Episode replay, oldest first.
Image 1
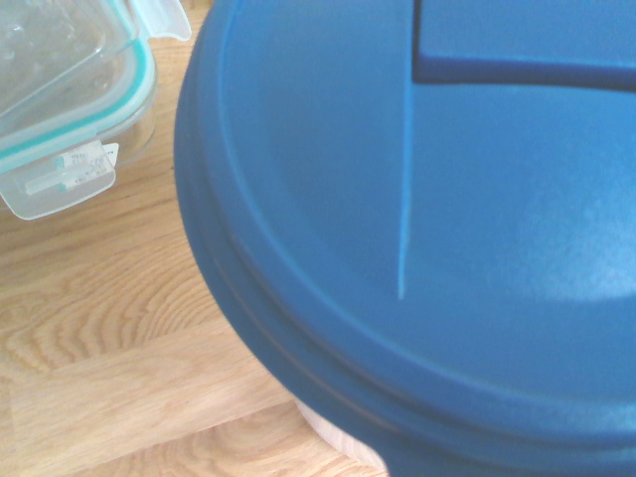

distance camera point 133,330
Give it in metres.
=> 0.310
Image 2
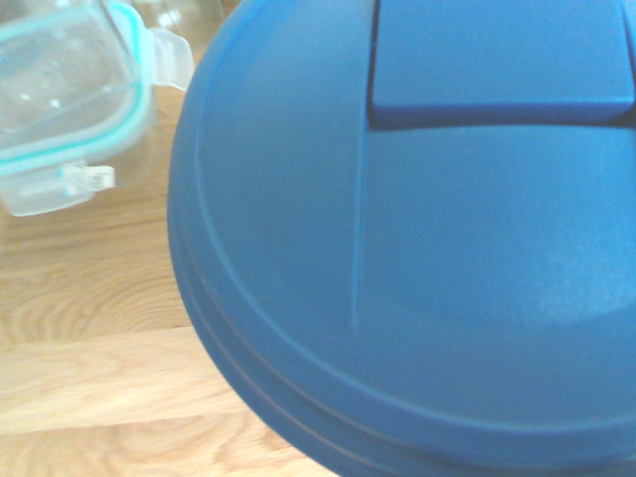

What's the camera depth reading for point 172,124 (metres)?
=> 0.425
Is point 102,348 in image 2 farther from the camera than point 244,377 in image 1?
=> yes
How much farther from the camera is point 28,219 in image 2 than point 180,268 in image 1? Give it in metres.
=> 0.074
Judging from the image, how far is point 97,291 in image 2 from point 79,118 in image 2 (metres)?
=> 0.103
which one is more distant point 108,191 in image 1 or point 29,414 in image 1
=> point 108,191 in image 1
